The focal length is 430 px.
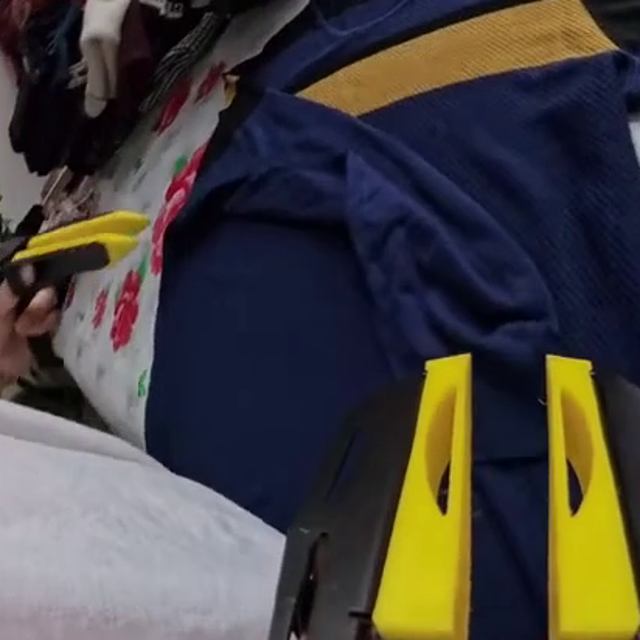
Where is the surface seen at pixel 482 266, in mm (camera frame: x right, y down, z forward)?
(95, -34, 247)

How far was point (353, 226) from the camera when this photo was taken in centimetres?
33.0

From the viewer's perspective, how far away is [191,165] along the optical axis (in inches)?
25.20

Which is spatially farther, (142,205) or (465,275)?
(142,205)

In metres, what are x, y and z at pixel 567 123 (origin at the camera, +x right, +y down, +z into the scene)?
(0.138, -0.124, 0.219)

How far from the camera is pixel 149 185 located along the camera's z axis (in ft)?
2.546

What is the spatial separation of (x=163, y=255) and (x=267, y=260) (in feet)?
0.762

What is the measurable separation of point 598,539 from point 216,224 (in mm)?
489

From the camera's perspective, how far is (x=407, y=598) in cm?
5.8

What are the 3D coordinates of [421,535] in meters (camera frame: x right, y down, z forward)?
(0.016, 0.037, 0.068)

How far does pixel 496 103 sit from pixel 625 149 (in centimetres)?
10.8

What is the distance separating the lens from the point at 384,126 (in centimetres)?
34.2

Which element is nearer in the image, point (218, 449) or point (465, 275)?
point (465, 275)

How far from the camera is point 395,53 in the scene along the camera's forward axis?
368 millimetres

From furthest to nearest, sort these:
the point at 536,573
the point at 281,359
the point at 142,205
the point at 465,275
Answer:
the point at 142,205 → the point at 281,359 → the point at 465,275 → the point at 536,573

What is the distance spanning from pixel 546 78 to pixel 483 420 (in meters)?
0.233

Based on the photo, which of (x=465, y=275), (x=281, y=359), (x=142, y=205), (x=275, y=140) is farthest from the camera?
(x=142, y=205)

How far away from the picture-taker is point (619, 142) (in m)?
0.191

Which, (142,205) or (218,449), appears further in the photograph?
(142,205)

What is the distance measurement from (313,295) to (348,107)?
0.181 m

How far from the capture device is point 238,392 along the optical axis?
0.392 meters

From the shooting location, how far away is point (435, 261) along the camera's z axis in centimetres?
27.0
